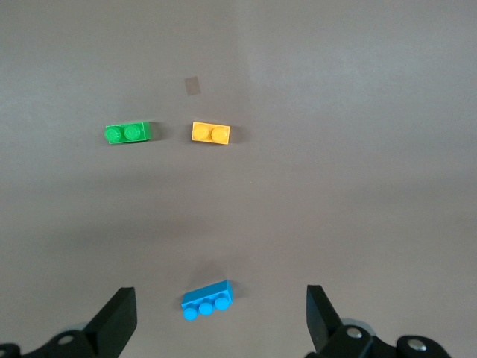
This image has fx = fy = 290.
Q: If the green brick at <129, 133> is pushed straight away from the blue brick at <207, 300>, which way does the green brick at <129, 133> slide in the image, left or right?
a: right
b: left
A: b
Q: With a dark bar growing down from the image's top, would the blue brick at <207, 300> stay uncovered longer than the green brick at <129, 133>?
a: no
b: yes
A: b
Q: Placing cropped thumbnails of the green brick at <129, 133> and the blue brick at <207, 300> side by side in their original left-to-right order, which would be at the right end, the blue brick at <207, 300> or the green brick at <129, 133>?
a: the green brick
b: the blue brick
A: b
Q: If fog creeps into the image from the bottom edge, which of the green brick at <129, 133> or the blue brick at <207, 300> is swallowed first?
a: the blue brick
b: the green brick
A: a
